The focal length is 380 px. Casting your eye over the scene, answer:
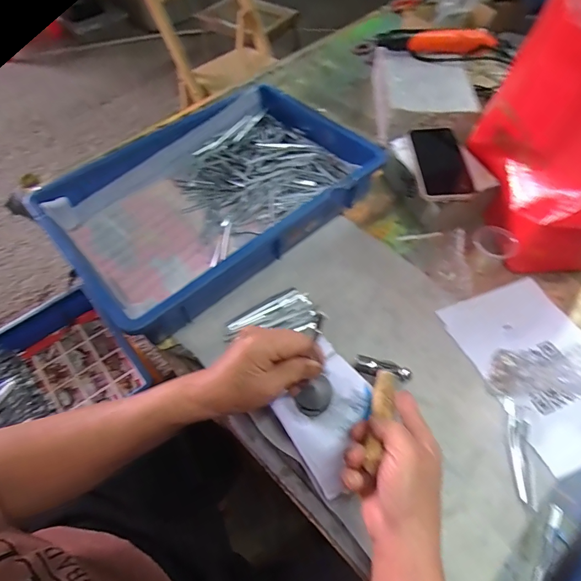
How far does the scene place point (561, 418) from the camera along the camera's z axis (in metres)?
0.413

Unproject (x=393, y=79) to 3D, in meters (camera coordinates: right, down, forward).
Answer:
(0.170, -0.348, 0.633)

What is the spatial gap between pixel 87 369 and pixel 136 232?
32.2 centimetres

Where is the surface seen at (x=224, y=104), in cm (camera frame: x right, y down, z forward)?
(-10.4, -29.2, 60.4)

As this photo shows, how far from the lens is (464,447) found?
40.2 centimetres

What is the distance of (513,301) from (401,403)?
9.49 inches

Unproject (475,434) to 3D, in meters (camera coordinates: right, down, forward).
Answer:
(0.196, 0.153, 0.408)

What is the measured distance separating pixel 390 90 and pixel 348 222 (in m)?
0.245

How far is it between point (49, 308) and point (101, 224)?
26.9 centimetres

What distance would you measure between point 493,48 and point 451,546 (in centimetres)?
73.5

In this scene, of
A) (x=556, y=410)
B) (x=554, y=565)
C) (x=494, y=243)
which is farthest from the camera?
(x=494, y=243)

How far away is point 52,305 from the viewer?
71.3 cm

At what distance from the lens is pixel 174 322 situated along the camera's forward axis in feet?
1.475

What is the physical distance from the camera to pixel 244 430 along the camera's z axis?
0.419 m

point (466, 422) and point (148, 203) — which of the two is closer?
point (466, 422)

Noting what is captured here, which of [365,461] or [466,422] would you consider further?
[466,422]

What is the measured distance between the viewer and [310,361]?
32.5cm

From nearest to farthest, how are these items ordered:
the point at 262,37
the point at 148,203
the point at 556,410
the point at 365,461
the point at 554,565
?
the point at 365,461, the point at 554,565, the point at 556,410, the point at 148,203, the point at 262,37

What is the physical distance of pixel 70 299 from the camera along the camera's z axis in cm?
71.5

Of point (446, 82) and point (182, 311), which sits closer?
point (182, 311)

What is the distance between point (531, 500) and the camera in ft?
1.225

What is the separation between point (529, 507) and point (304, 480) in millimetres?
218

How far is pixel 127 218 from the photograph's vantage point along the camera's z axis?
57.0cm
